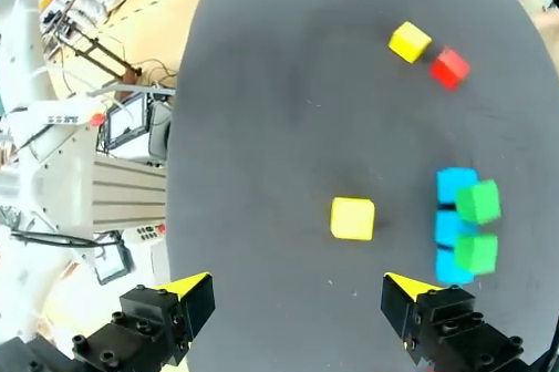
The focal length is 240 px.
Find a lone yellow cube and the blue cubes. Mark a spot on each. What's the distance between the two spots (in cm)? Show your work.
Lone yellow cube: pixel (353, 217), depth: about 17.9 cm
Blue cubes: pixel (453, 227), depth: about 17.9 cm
Difference in the image plane: about 9.6 cm
Depth difference = 17.9 - 17.9 = 0.0 cm
Distance = sqrt(difference in the image plane^2 + depth difference^2) = sqrt(9.6^2 + 0.0^2) = 9.6 cm
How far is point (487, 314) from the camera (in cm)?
19.3
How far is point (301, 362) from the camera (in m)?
0.205
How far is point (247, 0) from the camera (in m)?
0.228
